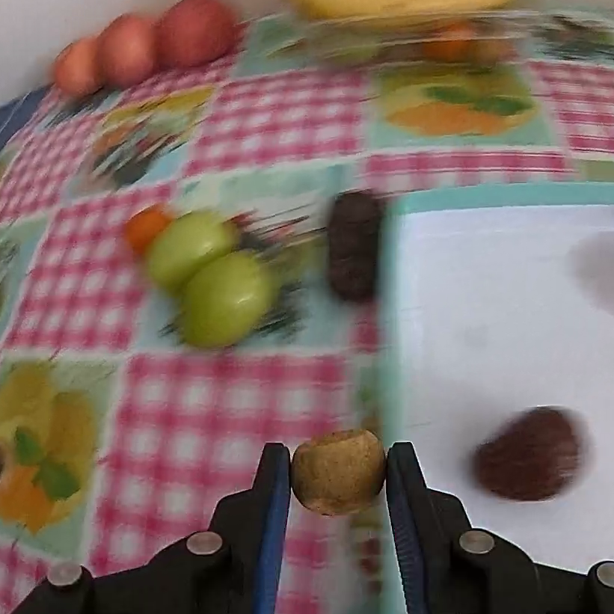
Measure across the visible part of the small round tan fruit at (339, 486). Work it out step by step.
Real size ≈ 2.2 cm
Opposite edges: (332, 433), (344, 515)
Apparent size = sqrt((344 - 332)^2 + (515 - 433)^2) = 83 px
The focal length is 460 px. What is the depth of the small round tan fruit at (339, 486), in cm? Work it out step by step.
Depth = focal length * real size / apparent size = 460 * 2.2 / 83 = 12.2 cm
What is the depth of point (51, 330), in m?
0.259
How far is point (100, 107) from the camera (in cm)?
37.4
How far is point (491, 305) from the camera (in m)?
0.201
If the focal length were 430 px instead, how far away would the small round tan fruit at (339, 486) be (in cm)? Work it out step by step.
Depth = focal length * real size / apparent size = 430 * 2.2 / 83 = 11.4 cm
